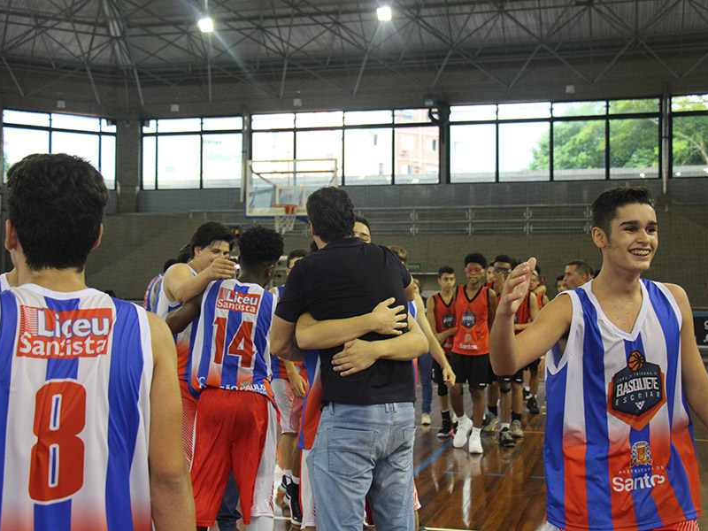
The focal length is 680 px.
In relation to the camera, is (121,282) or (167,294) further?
(121,282)

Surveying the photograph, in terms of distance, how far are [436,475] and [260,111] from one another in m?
17.7

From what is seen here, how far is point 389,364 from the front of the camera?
2840 millimetres

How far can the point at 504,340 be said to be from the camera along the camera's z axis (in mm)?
2410

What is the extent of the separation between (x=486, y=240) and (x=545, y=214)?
2.21m

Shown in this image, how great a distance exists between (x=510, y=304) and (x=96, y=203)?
4.41 ft

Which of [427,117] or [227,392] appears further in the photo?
[427,117]

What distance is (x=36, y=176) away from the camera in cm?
162

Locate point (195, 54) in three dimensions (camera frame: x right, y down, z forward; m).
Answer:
(-4.70, -6.24, 20.14)

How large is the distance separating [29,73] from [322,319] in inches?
883

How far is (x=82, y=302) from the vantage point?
1.66 metres

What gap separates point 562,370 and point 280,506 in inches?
140

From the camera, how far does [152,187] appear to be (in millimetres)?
23061

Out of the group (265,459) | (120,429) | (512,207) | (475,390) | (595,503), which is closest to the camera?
(120,429)

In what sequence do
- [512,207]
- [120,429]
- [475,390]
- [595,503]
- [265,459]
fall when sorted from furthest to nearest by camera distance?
[512,207] → [475,390] → [265,459] → [595,503] → [120,429]

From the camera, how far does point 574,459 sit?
8.30 ft

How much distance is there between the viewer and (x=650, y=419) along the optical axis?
2.52 meters

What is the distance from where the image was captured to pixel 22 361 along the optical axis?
1.55 m

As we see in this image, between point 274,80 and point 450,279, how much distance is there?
49.7ft

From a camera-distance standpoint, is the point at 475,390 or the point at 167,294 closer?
the point at 167,294

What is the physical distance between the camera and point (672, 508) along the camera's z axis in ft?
8.12

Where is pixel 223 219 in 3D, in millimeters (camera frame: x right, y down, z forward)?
(-4077, -1423, 21288)

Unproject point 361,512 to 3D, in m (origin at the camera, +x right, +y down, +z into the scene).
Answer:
(0.03, 0.98, 2.71)
